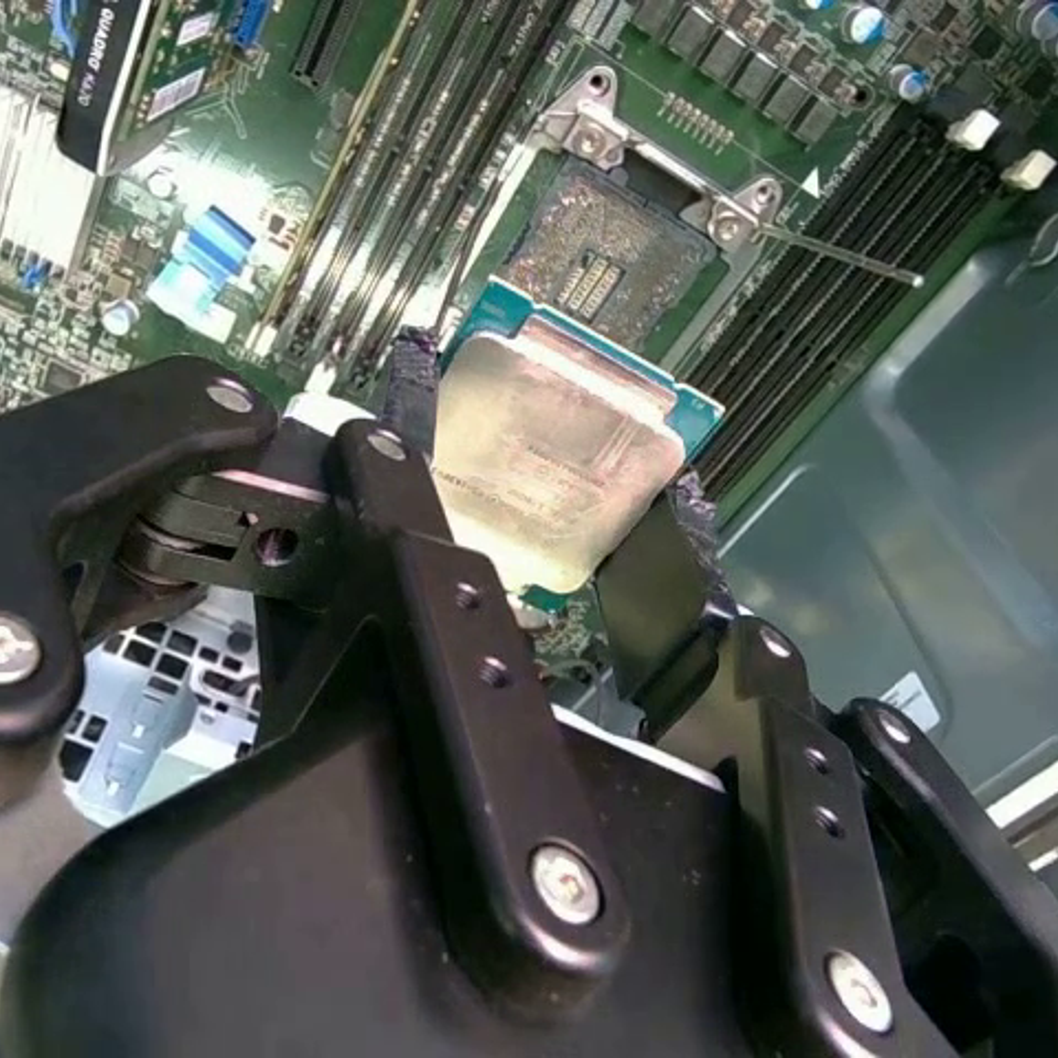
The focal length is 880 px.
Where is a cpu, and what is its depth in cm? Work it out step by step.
Position in the image: (565, 441)
Edges: (438, 382), (640, 513)
Size in pixels = sqrt((640 - 438)**2 + (513 - 382)**2) = 241 px
Real size ~ 4.2 cm
Distance from the camera = focal length * real size / size in pixels = 880 * 4.2 / 241 = 15.3 cm
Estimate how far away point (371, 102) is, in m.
0.232
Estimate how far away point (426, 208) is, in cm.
24.7
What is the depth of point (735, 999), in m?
0.069
